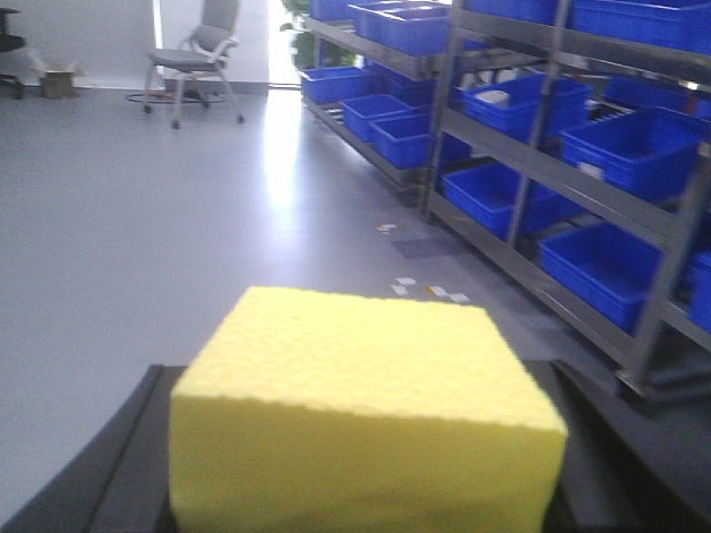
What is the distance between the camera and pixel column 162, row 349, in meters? ~1.68 meters
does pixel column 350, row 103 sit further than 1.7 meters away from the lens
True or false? True
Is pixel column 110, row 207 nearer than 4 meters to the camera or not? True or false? True
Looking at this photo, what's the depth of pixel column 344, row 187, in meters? ~3.01 meters
